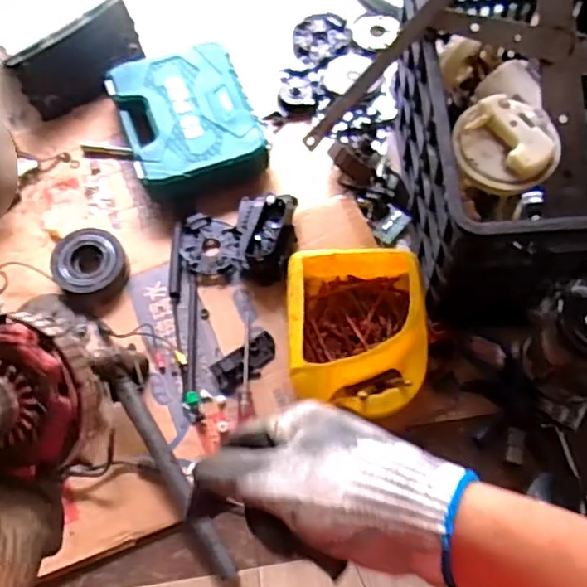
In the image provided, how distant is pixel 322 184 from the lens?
1030 mm

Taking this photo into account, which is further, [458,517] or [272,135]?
[272,135]

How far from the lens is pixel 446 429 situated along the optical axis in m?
0.880

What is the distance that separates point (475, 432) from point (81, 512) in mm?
538

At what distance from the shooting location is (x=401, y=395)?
2.647ft

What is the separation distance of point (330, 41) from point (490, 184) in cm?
54.7

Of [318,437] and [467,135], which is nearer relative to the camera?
[318,437]

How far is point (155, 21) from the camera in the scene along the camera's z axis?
118.3cm

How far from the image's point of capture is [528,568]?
0.264 meters

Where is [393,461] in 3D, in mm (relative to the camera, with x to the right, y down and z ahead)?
(47, 79, 289)

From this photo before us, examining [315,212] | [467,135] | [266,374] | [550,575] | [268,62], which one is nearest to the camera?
[550,575]

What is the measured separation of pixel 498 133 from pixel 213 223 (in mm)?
449

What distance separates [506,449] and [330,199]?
461mm

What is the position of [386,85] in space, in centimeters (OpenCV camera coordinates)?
(15.8, -34.2, 109.6)

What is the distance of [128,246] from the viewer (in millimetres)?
1011

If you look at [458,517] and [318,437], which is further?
[318,437]

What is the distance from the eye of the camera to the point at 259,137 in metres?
0.999

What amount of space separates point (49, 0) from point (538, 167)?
2.914ft

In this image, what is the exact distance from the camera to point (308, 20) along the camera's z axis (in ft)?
3.926

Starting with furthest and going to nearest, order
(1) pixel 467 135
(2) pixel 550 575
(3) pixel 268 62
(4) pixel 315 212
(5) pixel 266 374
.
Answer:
(3) pixel 268 62
(4) pixel 315 212
(5) pixel 266 374
(1) pixel 467 135
(2) pixel 550 575

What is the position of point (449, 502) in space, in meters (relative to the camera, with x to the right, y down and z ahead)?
(0.071, 0.094, 0.275)

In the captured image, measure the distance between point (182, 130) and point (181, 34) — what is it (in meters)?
0.269

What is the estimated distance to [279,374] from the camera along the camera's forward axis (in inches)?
35.25
